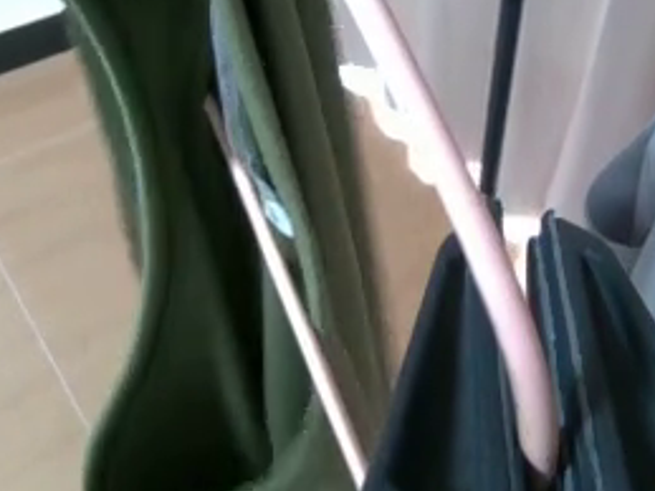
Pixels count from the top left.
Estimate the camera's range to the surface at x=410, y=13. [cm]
Around 124 centimeters.
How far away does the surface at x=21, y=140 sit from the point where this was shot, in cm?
Around 175 centimeters.
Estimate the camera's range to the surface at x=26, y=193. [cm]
Around 167 centimeters.
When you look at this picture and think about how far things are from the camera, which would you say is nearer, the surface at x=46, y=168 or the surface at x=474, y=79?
The surface at x=474, y=79.
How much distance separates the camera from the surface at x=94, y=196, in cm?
Around 164 centimeters.
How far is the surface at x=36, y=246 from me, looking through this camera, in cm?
Around 159 centimeters.
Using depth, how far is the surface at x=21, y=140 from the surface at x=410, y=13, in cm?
Around 89 centimeters.
